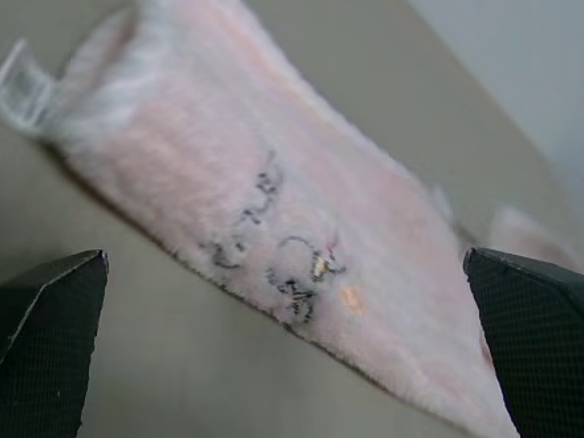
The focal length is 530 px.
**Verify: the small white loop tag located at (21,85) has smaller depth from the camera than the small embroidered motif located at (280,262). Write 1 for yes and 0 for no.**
1

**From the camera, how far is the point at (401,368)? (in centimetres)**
~18.6 centimetres.

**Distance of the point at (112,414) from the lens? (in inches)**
~3.8 inches.

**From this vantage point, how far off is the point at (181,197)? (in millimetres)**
~126 millimetres.

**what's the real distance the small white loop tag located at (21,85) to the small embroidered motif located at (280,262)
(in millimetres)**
~79 millimetres.

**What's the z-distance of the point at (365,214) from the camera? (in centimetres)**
~21.1 centimetres.

